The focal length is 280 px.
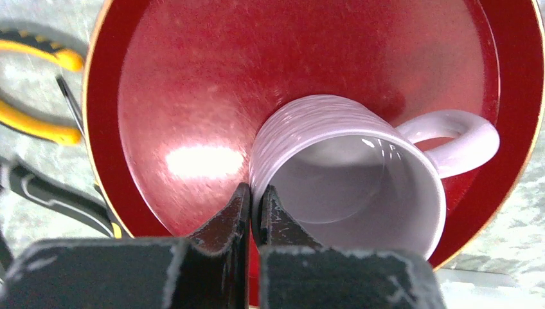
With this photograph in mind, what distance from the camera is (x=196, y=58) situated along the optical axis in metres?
0.18

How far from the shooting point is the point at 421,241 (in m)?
0.14

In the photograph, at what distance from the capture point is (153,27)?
174mm

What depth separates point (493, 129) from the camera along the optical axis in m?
0.13

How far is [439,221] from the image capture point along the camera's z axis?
0.13 meters

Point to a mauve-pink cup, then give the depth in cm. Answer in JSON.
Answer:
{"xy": [347, 174], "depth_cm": 18.9}

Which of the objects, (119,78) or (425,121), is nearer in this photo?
(425,121)

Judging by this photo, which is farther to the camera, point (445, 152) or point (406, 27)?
point (406, 27)

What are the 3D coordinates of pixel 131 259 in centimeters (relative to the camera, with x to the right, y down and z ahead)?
(-1.7, 1.2, 3.3)

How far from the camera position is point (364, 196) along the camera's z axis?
0.604 ft

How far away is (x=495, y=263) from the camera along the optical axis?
268mm

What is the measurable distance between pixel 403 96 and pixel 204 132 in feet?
0.48

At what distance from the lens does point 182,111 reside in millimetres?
197

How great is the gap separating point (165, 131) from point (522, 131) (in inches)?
9.90

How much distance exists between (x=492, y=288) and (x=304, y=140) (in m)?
0.26

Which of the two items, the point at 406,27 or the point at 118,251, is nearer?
the point at 118,251

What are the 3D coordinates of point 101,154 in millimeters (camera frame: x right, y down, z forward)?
(-116, -1, 189)
